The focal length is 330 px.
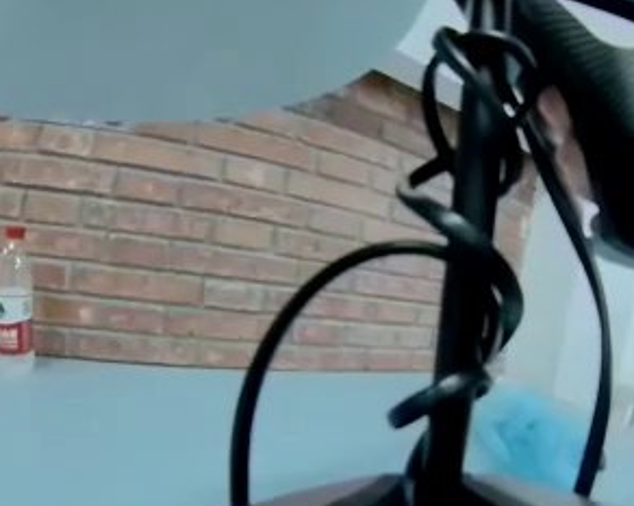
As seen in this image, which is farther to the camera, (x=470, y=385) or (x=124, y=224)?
(x=124, y=224)

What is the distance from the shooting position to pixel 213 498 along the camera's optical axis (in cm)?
26.7

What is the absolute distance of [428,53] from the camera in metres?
0.61

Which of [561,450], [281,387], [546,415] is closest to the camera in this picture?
[561,450]

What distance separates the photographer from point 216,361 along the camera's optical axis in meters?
0.64

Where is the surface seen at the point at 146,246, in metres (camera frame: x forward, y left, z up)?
(0.613, 0.314, 0.019)

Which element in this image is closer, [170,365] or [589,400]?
[170,365]

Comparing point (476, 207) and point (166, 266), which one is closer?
point (476, 207)

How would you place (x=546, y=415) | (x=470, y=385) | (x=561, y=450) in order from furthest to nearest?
(x=546, y=415), (x=561, y=450), (x=470, y=385)

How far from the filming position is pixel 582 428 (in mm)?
311

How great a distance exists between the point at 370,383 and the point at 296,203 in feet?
1.31

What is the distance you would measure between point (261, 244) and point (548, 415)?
0.60m

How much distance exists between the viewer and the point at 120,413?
407mm

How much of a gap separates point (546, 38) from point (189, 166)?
635 mm

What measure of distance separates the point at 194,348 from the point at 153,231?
22.9cm

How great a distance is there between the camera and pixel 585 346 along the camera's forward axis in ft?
2.22

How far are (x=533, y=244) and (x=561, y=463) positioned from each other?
72.6 cm

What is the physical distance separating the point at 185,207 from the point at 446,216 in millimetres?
617

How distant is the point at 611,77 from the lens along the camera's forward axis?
0.08 metres

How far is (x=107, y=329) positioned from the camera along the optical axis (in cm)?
59.0

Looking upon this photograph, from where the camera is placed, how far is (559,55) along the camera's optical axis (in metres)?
0.08

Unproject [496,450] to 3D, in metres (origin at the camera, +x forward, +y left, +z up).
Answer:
(0.329, -0.224, -0.256)

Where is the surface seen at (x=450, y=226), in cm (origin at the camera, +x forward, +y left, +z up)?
(8.8, -3.7, 0.8)
